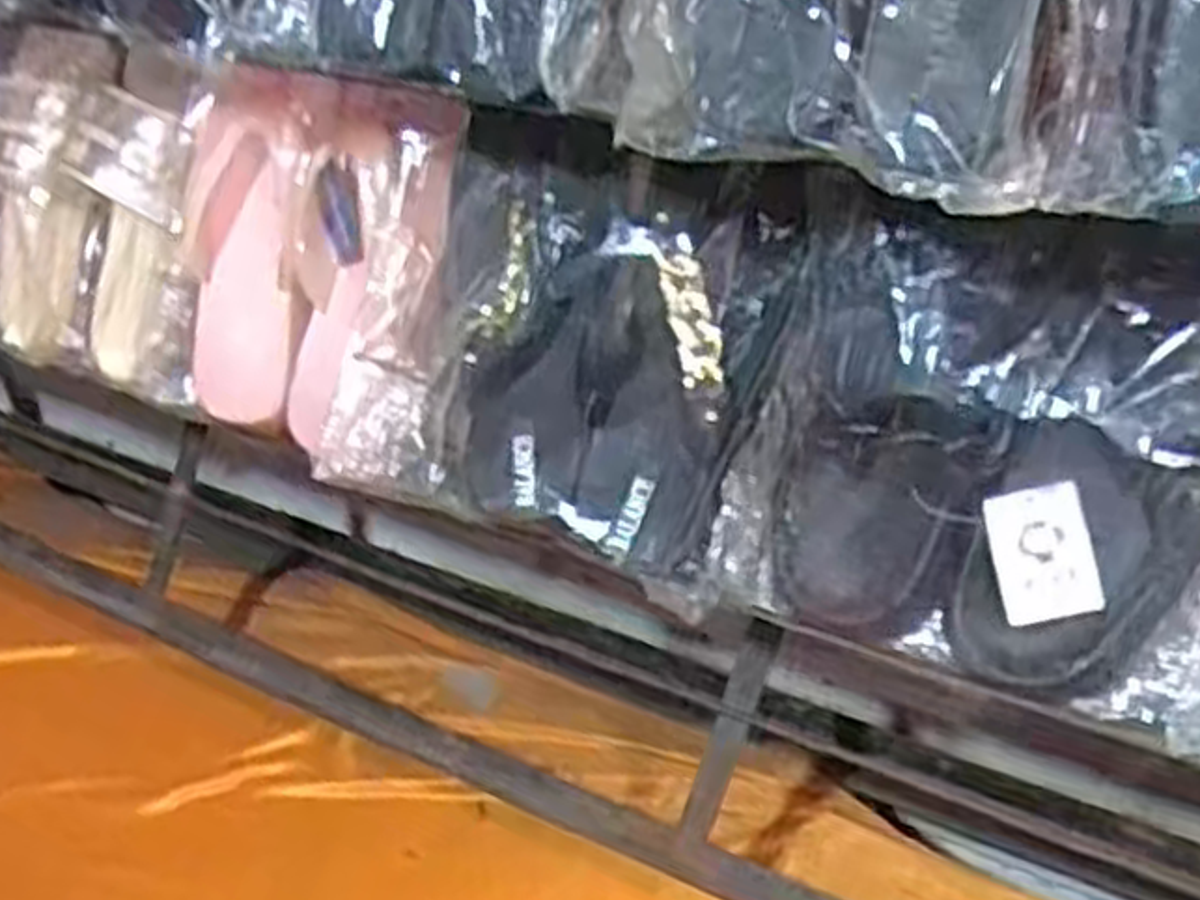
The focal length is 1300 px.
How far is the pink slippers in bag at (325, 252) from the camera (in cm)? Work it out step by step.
Opposite edges: (325, 76), (325, 477)
True span ≈ 23.3 cm
Span in the image = 477 − 76 = 401 px
Distance = focal length × true span / span in the image = 1300 × 23.3 / 401 = 75.5 cm
